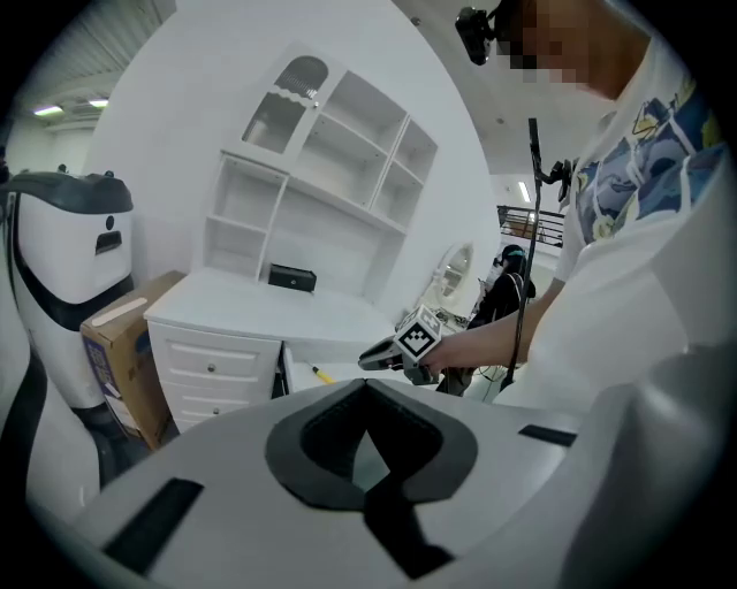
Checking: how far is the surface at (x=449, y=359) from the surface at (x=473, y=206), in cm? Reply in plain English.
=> Straight-line distance, the surface at (x=449, y=359) to the surface at (x=473, y=206): 185 cm.
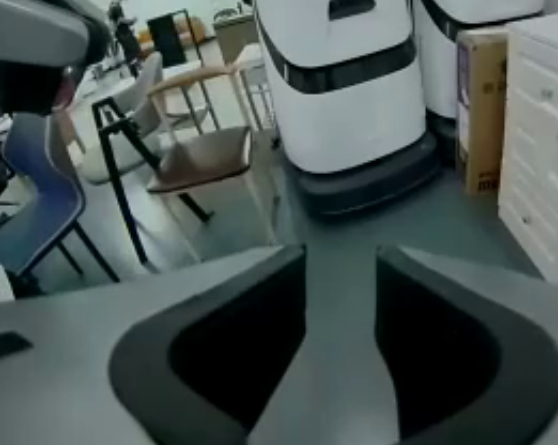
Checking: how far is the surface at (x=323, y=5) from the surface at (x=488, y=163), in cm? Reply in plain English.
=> Straight-line distance, the surface at (x=323, y=5) to the surface at (x=488, y=163): 84 cm.
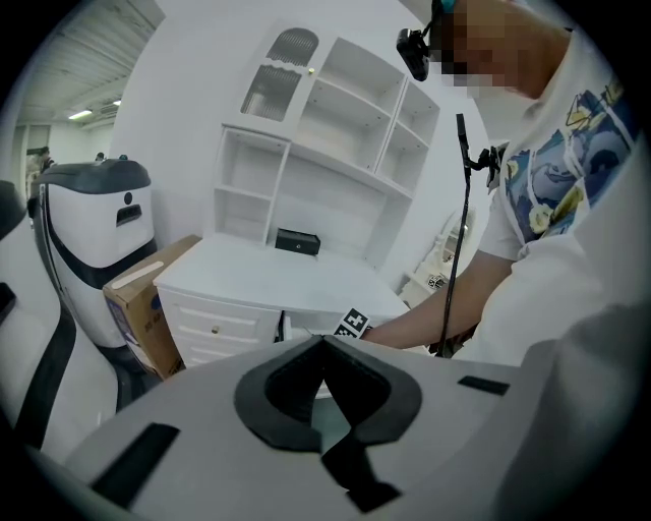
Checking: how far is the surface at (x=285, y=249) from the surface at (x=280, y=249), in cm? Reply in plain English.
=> Straight-line distance, the surface at (x=285, y=249) to the surface at (x=280, y=249): 3 cm.
